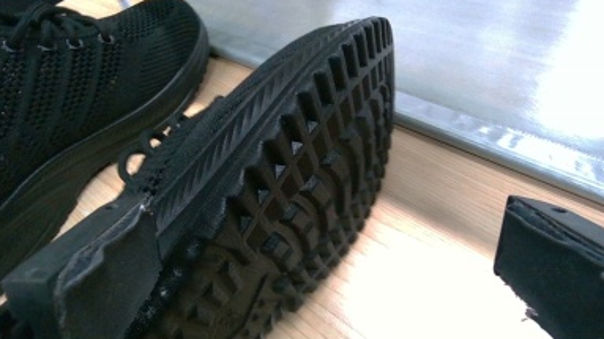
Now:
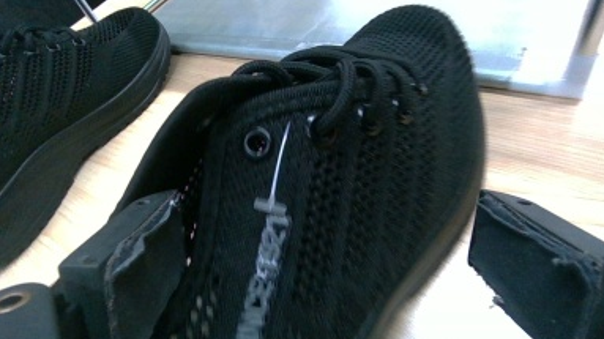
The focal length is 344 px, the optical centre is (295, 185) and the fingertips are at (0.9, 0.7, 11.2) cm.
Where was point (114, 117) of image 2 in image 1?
[136, 131]
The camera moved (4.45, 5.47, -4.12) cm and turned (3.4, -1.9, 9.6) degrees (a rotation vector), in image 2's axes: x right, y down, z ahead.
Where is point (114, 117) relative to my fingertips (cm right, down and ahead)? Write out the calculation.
Match in image 1: (136, 131)
Lens distortion: small
Without the rotation = (136, 131) rotated by (-3.4, 1.9, -9.6) degrees = (145, 178)
Disparity in y = 178 - 117 = 61 px
Pixels from centre = 178 - 185 = -7 px
Depth = (focal length × move down - pixels from centre × move ahead) / disparity = (344 × 5.47 - (-7) × (-4.12)) / 61 = (1881.68 - 28.84) / 61 = 1852.84 / 61 = 30.4 cm
Right of the camera ≈ -16.2 cm
Down from the camera ≈ -6.1 cm
From the fingertips = (right, down, depth) - fingertips = (-16.2, -6.1, 30.4) - (0.9, 0.7, 11.2) = (-17.1, -6.8, 19.2) cm
If I closed now, would that point be between the fingertips? no
